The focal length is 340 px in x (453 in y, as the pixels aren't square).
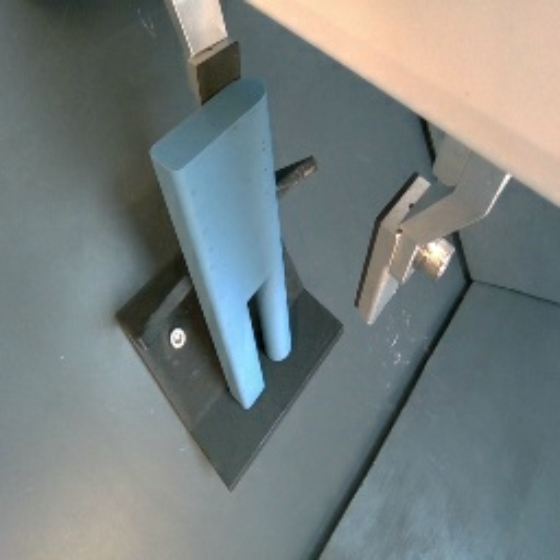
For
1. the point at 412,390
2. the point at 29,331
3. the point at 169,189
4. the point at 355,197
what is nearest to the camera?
the point at 169,189

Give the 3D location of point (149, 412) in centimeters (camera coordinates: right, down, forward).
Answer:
(-8.1, 6.5, 22.2)

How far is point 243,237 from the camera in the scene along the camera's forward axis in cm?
16.0

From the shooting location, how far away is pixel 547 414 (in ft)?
1.131

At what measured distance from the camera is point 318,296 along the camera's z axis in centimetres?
29.5

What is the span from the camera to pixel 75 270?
0.198 metres

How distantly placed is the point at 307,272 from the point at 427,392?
0.562ft

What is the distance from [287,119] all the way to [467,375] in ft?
0.896

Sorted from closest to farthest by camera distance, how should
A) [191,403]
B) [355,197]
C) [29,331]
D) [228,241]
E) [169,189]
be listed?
1. [169,189]
2. [228,241]
3. [29,331]
4. [191,403]
5. [355,197]

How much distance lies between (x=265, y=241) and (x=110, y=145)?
0.111 meters

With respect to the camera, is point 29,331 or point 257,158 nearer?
point 257,158

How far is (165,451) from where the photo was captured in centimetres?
22.8

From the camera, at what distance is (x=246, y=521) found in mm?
262

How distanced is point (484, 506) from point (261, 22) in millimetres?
367

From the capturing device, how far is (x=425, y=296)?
376 mm

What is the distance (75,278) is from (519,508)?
15.37 inches

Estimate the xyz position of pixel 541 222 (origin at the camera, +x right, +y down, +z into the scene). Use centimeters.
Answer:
(29.3, -4.8, 37.0)

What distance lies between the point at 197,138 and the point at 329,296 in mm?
197

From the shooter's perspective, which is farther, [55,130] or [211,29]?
[55,130]

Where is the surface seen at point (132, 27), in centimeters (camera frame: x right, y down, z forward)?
(-8.8, -11.9, 21.1)

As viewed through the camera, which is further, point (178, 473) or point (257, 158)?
point (178, 473)

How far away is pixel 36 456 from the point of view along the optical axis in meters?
0.189

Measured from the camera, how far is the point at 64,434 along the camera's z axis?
0.197m
